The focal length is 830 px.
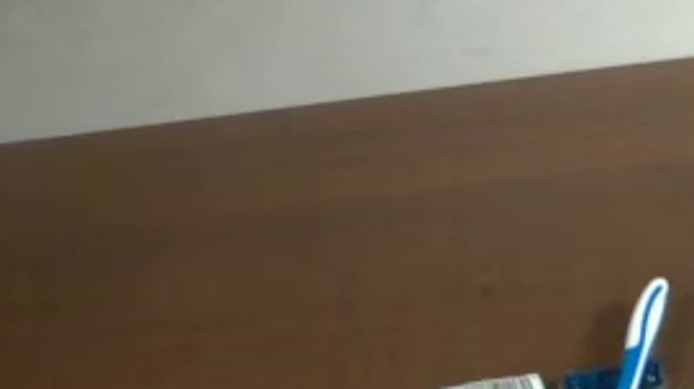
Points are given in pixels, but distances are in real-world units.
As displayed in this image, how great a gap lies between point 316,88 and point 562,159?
222mm

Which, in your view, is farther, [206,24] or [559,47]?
[206,24]

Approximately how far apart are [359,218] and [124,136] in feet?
0.859

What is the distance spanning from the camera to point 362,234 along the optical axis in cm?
47.4

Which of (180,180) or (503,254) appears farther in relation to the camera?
(180,180)

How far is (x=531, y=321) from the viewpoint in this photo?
1.232 ft

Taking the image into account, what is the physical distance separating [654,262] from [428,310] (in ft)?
0.370

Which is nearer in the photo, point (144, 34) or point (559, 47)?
point (559, 47)

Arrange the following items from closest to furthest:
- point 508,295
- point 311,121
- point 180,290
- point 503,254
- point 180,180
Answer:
1. point 508,295
2. point 503,254
3. point 180,290
4. point 180,180
5. point 311,121

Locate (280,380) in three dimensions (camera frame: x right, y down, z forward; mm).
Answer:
(-28, 83, 384)

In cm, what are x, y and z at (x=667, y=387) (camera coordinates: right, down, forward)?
(12.8, 7.8, 31.9)

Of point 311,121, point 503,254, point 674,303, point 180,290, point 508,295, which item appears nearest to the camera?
point 674,303

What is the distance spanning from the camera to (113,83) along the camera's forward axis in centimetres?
67.1

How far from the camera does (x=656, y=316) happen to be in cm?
32.2

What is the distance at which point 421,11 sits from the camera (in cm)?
59.9

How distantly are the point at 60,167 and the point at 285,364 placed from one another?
328 millimetres

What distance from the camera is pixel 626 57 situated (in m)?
0.588

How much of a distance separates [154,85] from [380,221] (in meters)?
0.265

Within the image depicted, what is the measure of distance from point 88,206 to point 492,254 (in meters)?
0.291

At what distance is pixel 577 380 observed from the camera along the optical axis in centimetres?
32.5

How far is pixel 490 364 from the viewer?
357 mm

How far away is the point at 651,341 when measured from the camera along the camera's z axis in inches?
12.33

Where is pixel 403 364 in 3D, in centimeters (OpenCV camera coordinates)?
(2.6, 7.6, 37.2)
